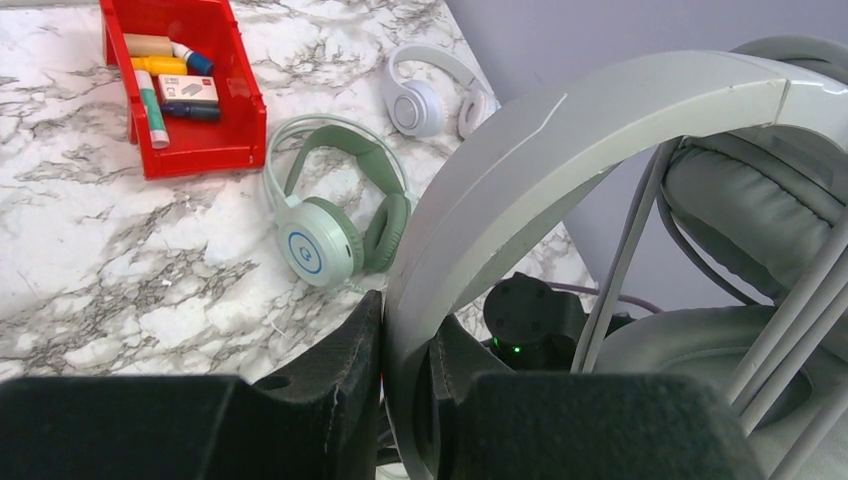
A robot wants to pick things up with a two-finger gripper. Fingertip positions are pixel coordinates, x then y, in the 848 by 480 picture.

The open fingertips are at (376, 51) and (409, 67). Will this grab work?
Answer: No

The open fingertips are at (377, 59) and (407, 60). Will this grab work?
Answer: No

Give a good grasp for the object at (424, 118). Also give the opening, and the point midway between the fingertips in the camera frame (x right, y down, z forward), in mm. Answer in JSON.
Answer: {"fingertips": [[379, 45], [406, 73]], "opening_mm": 60, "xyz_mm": [-56, -296, 689]}

